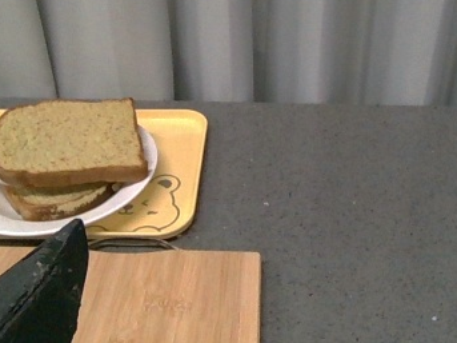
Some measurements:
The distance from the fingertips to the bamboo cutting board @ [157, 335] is 33 centimetres.
